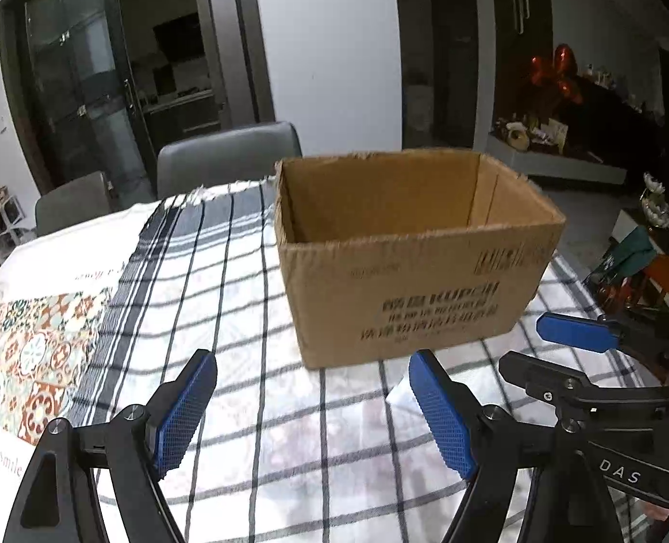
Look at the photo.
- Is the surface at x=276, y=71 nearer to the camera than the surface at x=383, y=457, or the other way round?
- The surface at x=383, y=457 is closer.
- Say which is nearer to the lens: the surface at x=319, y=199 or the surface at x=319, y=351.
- The surface at x=319, y=351 is nearer.
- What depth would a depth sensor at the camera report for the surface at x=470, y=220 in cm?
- Approximately 34.6cm.
